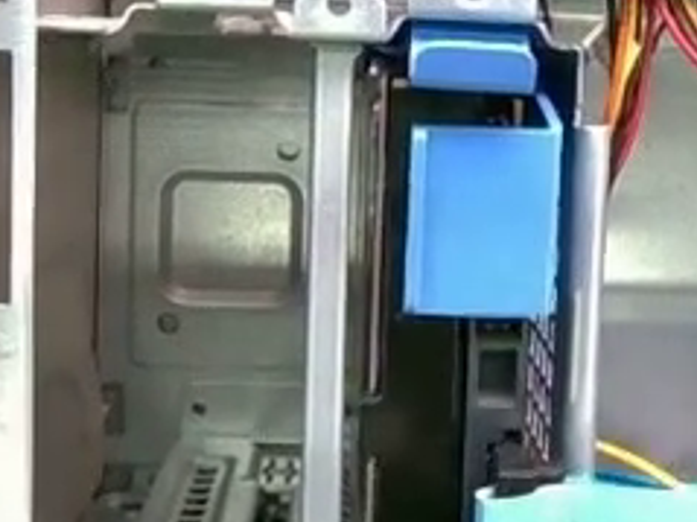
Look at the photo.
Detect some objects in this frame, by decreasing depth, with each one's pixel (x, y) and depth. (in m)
blue plastic latch: [482, 199], 0.159 m
blue plastic latch: [441, 56], 0.153 m

